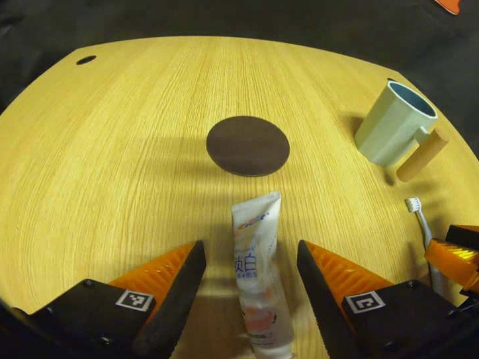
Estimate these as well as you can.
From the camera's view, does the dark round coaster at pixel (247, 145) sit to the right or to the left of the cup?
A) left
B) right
A)

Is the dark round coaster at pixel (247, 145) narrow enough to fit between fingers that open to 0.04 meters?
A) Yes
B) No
B)

